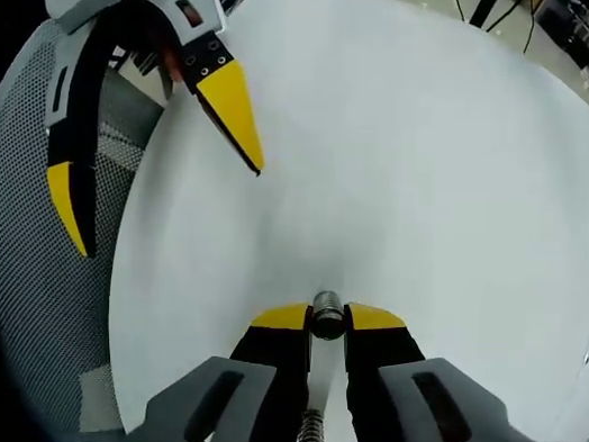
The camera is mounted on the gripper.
| camera range gap the surface at (435, 33) over the surface at (343, 244) | 37 millimeters |
| camera range gap the surface at (442, 26) over the surface at (155, 288) | 34 millimeters |
| camera range gap the surface at (309, 141) over the surface at (182, 35) | 89 millimeters |
| camera-to-surface at (307, 65) distance | 182 millimeters |
| true distance the surface at (435, 33) to the surface at (309, 141) | 235 millimeters |
| the surface at (182, 35)–the surface at (155, 288) distance | 164 millimeters |
